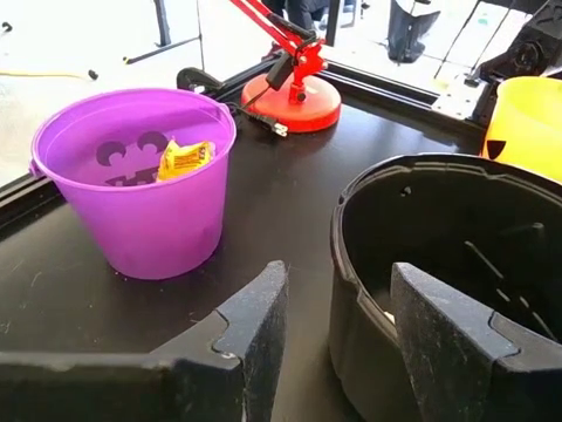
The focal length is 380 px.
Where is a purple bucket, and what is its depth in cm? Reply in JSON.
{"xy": [153, 222], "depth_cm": 27.0}
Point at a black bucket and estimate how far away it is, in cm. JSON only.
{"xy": [456, 215], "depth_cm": 28.1}
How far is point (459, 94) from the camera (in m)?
0.608
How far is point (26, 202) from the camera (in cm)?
36.9
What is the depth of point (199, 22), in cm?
278.6
